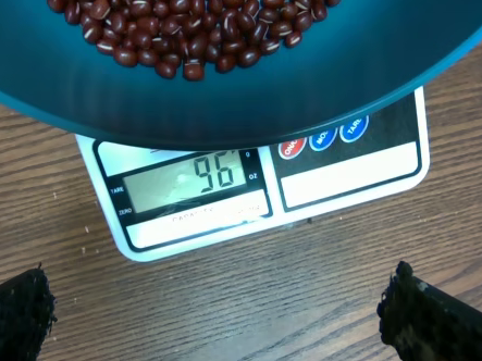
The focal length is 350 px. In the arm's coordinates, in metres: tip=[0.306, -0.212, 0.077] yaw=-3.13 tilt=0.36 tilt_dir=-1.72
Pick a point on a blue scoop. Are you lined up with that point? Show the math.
Blue scoop: at (411, 17)
Spot straight below the gripper: (214, 224)
Offset right in the image ≈ 0.050 m
Offset up in the image ≈ 0.074 m
Image right, in the arm's axes = (cos(yaw), sin(yaw)) = (cos(-3.13), sin(-3.13)) = (-1.000, -0.012)
Image up, in the arm's axes = (-sin(yaw), cos(yaw)) = (0.012, -1.000)
Move = offset right * image right + offset up * image up = 0.050 * (-1.000, -0.012) + 0.074 * (0.012, -1.000) = (-0.049, -0.075) m
New position = tip + move = (0.306, -0.212) + (-0.049, -0.075) = (0.257, -0.287) m
Length of the move = sqrt((-0.049)^2 + (-0.075)^2) = 0.090 m
Lined up (within 0.02 m)? 0.090 >= 0.02, so no
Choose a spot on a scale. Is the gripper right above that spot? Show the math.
Scale: at (186, 199)
Spot straight below the gripper: (214, 224)
Offset right in the image ≈ -0.013 m
Offset up in the image ≈ 0.012 m
Image right, in the arm's axes = (cos(yaw), sin(yaw)) = (cos(-3.13), sin(-3.13)) = (-1.000, -0.012)
Image up, in the arm's axes = (-sin(yaw), cos(yaw)) = (0.012, -1.000)
Move = offset right * image right + offset up * image up = -0.013 * (-1.000, -0.012) + 0.012 * (0.012, -1.000) = (0.013, -0.012) m
New position = tip + move = (0.306, -0.212) + (0.013, -0.012) = (0.319, -0.224) m
Length of the move = sqrt(0.013^2 + (-0.012)^2) = 0.018 m
Lined up (within 0.02 m)? 0.018 < 0.02, so yes
